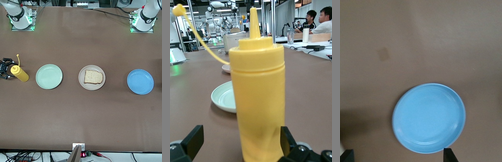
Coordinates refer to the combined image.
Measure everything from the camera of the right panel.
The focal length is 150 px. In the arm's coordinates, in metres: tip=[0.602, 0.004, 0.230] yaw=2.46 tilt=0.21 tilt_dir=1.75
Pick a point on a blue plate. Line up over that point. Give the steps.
Blue plate: at (428, 118)
Where the gripper would land: (390, 98)
Gap right in the picture ≈ 0.103 m
Gap up in the picture ≈ -0.062 m
Picture right, in the arm's axes = (cos(yaw), sin(yaw)) = (cos(2.46), sin(2.46)) = (-0.777, 0.630)
Picture up, in the arm's axes = (-sin(yaw), cos(yaw)) = (-0.630, -0.777)
Move = gap right × picture right + gap up × picture up = 0.103 × (-0.777, 0.630) + (-0.062) × (-0.630, -0.777) = (-0.041, 0.113) m
Target = tip + move = (0.602, 0.004) + (-0.041, 0.113) = (0.561, 0.117) m
Distance to move = √((-0.041)² + 0.113²) = 0.120 m
Lined up before the move (within 0.02 m)? 0.120 ≥ 0.02, so no
